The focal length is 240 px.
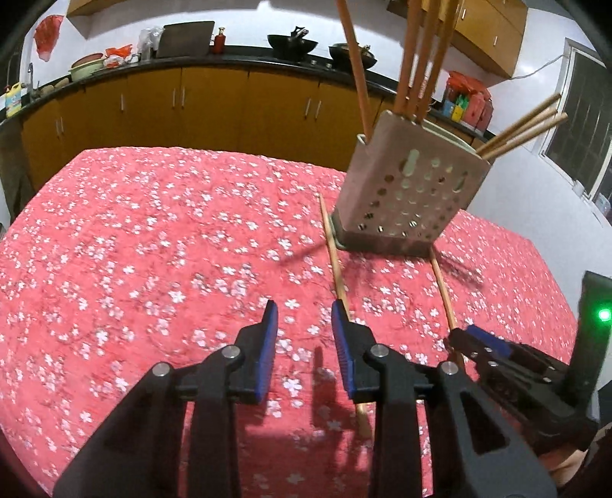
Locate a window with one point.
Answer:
(585,134)

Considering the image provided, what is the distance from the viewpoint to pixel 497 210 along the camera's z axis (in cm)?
139.5

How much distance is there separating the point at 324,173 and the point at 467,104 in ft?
6.253

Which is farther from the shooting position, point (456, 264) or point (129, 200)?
point (456, 264)

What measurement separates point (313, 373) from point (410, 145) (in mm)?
181

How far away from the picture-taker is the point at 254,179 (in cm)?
29.2

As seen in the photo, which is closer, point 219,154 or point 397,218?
point 397,218

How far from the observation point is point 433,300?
21.8cm

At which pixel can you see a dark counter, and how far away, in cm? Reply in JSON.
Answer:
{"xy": [214, 58], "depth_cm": 88.9}

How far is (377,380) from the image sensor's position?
0.068 m

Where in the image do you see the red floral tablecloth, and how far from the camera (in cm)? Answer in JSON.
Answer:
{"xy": [153, 249], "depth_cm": 18.0}

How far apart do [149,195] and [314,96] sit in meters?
1.150

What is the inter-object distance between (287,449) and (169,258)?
0.173m

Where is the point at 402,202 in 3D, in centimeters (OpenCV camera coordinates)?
(8.9, -4.4, 20.1)

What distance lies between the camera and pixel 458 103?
54.84 inches

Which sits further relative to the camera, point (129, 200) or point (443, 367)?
point (129, 200)

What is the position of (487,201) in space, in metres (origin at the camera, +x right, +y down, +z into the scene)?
(1.513, -0.404, 1.493)

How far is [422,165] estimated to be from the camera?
0.557 feet

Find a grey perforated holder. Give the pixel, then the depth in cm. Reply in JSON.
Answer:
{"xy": [409, 192], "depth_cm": 19.2}

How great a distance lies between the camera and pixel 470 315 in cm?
21.4

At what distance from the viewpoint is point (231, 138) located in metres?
1.199
